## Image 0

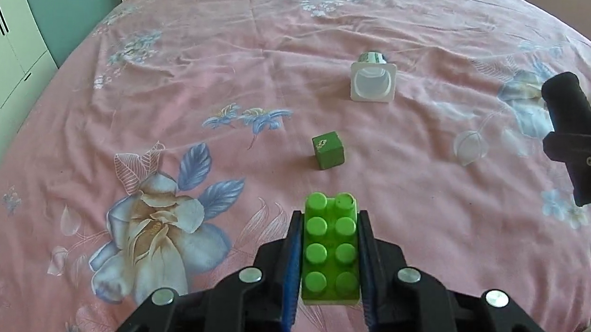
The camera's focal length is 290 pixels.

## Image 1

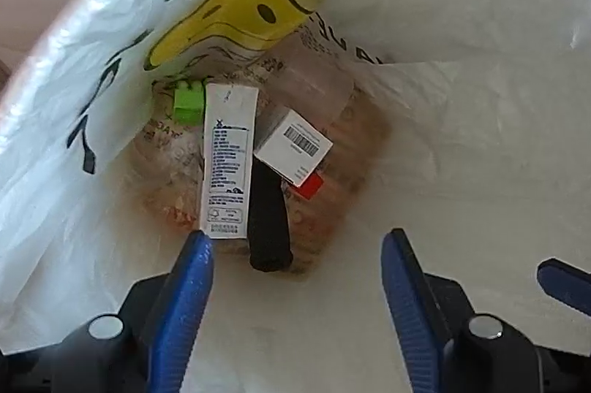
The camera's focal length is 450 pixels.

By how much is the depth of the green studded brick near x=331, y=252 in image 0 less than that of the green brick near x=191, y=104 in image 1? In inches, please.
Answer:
8.3 in
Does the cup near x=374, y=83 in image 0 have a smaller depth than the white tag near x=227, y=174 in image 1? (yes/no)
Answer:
No
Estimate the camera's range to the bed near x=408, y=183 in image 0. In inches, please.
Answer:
12.4 in
